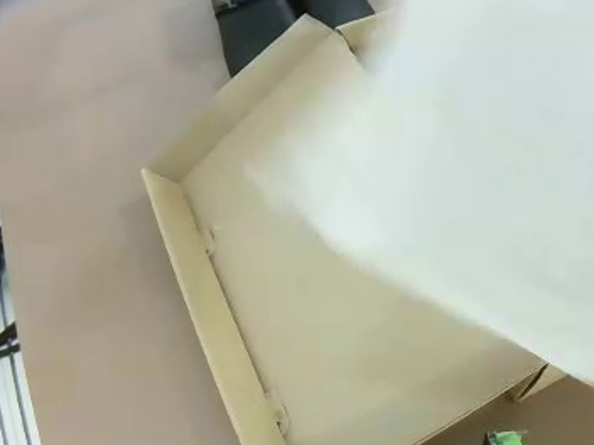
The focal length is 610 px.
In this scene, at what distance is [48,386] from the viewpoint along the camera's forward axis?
1.618 feet

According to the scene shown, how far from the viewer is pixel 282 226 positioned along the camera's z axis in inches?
19.17

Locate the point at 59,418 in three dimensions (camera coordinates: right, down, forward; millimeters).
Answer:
(-204, 165, 476)

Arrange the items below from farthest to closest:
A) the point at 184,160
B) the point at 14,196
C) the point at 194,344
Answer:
1. the point at 14,196
2. the point at 184,160
3. the point at 194,344

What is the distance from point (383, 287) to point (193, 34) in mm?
452

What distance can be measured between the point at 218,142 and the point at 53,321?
0.741 feet

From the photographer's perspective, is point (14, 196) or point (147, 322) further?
point (14, 196)

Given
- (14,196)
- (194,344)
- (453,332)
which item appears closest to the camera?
(453,332)

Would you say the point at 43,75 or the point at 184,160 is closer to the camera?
the point at 184,160

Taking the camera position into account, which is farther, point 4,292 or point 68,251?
point 4,292

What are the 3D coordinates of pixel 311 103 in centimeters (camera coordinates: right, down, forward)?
(1.1, -9.7, 49.1)

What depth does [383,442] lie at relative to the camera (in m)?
0.390

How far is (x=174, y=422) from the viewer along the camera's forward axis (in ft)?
1.526

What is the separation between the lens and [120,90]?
0.682m

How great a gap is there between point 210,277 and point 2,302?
0.361 metres

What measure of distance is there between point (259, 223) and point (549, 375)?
0.260 meters

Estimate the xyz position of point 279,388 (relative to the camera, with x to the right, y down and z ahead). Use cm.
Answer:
(-1.5, 13.1, 46.8)

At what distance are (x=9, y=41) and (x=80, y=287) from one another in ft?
1.463

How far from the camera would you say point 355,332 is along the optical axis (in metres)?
0.424

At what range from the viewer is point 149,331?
51.2cm

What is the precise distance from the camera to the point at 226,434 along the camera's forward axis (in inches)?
17.99

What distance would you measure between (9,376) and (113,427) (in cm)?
26.5

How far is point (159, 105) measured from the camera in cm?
66.0
